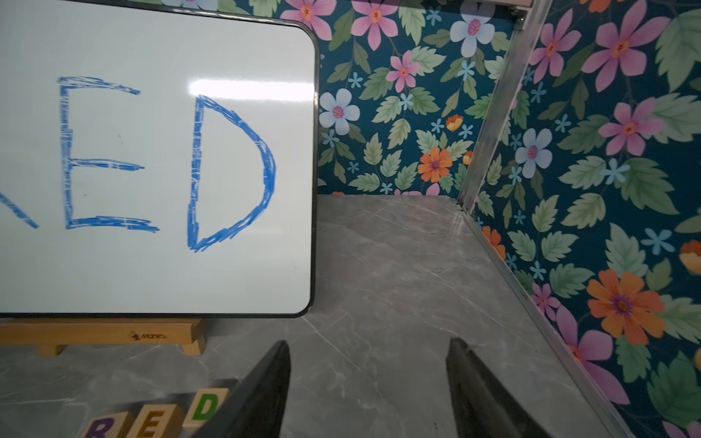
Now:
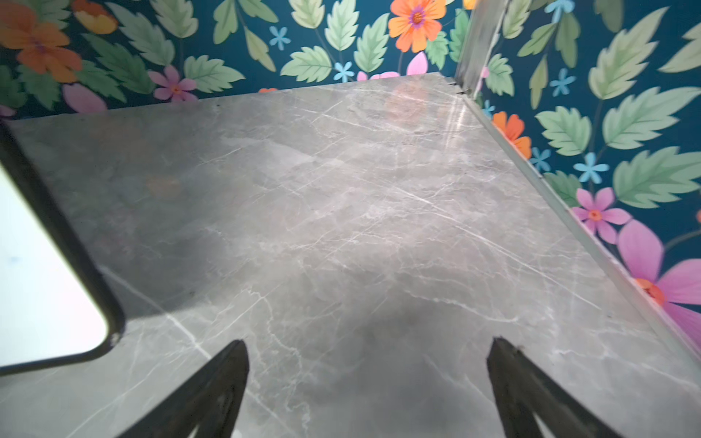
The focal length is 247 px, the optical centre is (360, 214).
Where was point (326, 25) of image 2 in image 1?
[381, 164]
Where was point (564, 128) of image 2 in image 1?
[522, 243]
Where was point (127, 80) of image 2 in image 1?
hidden
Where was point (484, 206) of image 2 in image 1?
[471, 283]
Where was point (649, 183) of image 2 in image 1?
[565, 283]
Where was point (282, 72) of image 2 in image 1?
[349, 184]
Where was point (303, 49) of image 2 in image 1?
[365, 174]
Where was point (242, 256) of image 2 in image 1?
[334, 290]
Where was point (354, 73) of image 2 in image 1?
[392, 189]
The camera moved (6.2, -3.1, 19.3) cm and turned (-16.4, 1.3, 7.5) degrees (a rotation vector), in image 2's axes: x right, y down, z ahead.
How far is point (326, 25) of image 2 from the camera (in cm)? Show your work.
Match in image 1: (381, 164)
Lens distortion: small, but non-square pixels can throw off triangulation
Depth ≈ 35.7 cm
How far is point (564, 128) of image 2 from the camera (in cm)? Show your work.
Match in image 1: (522, 243)
Lens distortion: small
Without the rotation = (522, 243) rotated by (16.4, -1.3, -7.5) degrees = (515, 151)
Shift in x = 515 - 564 = -49 px
Pixels from centre = 515 - 360 = 155 px
Depth = (focal length · move right - pixels from centre · move ahead) / shift = (247 · 6.2 - 155 · 19.3) / (-49) = (1531.4 - 2991.5) / (-49) = -1460.1 / (-49) = 29.8 cm
